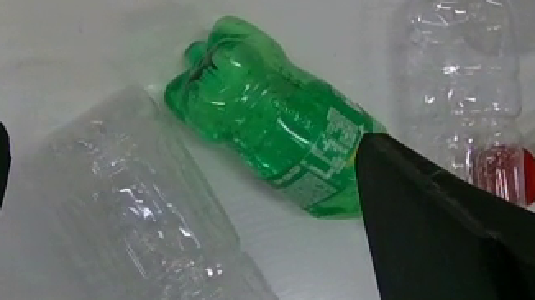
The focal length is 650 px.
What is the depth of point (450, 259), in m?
0.09
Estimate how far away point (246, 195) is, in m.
0.35
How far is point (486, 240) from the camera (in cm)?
8.1
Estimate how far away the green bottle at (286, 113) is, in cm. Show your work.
Physical size: about 5.3 cm
Edges: (250, 164), (313, 76)
Size in pixels = sqrt((313 - 250)^2 + (164 - 76)^2) = 108 px
Distance = focal length * physical size / size in pixels = 650 * 5.3 / 108 = 31.9 cm
